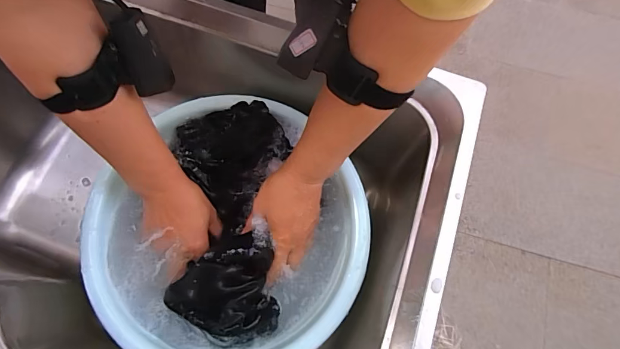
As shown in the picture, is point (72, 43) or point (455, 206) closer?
point (72, 43)

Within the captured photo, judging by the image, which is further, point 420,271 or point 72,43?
point 420,271

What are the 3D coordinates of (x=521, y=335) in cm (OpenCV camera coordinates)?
(55.2, 42.4, 106.4)

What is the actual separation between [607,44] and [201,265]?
1.574 m

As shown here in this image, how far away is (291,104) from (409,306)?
27.4cm

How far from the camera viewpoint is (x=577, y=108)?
4.229 ft

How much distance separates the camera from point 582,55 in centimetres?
137.0

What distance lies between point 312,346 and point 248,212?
0.167 meters

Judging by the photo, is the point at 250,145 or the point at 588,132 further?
the point at 588,132

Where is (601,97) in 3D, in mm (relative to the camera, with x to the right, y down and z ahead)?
(929, -246, 1314)

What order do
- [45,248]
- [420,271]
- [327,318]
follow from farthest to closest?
1. [45,248]
2. [327,318]
3. [420,271]

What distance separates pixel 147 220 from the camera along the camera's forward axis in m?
0.452

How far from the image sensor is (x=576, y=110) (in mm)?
1288

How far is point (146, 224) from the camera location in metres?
0.452

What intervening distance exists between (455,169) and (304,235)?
180mm

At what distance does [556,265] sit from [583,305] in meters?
0.119

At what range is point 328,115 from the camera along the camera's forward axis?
0.366 meters

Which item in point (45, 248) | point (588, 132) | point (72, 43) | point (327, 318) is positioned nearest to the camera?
point (72, 43)

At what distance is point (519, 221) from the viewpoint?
1.141 metres

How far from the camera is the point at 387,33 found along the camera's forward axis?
28.9cm

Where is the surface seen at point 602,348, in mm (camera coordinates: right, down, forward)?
(761, 456, 1072)

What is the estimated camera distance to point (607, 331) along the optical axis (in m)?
1.089

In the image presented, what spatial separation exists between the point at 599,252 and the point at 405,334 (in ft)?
3.619
